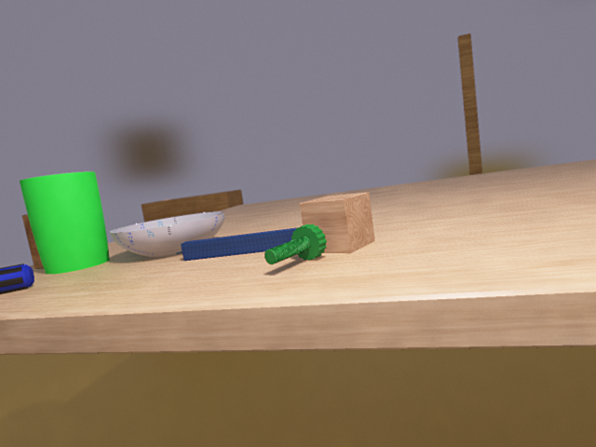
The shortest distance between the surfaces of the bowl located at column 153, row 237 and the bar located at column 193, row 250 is 1.2 centimeters.
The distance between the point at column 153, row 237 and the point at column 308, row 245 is 18.6 centimeters.
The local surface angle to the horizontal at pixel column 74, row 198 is 89 degrees.
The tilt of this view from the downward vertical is 83 degrees.
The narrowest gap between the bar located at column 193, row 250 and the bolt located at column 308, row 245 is 4.2 centimeters.
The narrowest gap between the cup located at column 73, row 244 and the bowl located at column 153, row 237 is 1.2 centimeters.
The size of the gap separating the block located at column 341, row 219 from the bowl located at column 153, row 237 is 13.5 centimeters.
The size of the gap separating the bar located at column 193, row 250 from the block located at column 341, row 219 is 0.9 centimeters.
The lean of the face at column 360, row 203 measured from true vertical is 0 degrees.
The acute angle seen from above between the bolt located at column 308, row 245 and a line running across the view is 53 degrees.
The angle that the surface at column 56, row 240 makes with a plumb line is 3 degrees.
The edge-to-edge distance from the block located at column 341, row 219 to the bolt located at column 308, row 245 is 1.4 centimeters.
